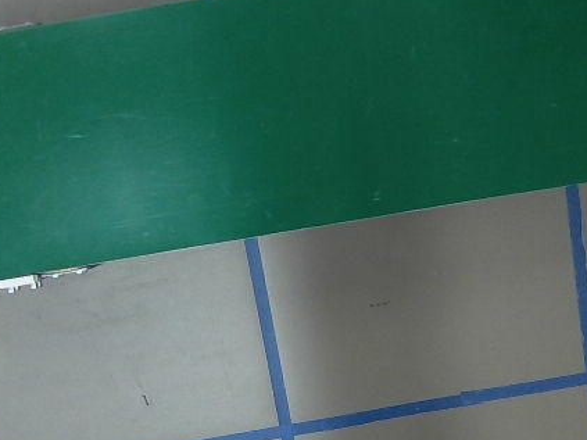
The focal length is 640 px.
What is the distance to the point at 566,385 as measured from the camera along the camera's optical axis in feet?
1.605

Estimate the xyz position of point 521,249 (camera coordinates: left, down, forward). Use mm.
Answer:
(-170, 22, 479)

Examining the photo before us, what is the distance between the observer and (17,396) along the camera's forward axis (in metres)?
0.489

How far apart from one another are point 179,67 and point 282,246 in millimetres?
151

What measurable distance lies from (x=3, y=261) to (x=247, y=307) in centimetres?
17.2

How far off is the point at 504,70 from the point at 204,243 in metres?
0.217

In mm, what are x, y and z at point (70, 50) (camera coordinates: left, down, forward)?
(137, -104, 399)

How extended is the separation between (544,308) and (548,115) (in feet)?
0.514

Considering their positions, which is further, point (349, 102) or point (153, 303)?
point (153, 303)

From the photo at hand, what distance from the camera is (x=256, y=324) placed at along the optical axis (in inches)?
19.07

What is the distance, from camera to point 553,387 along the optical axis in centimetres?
48.9

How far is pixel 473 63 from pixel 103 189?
0.245 metres

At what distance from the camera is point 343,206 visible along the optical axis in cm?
40.6

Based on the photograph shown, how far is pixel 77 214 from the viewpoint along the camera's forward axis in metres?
0.407

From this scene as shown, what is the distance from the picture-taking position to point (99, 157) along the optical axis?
405mm

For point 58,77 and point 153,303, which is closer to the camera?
point 58,77

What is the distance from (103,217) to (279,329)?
0.522ft

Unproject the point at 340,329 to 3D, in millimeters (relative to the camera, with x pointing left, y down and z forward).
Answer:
(-36, 83, 485)

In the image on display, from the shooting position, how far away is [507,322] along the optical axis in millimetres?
484

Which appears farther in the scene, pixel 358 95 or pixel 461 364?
pixel 461 364

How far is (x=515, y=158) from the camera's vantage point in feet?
1.335
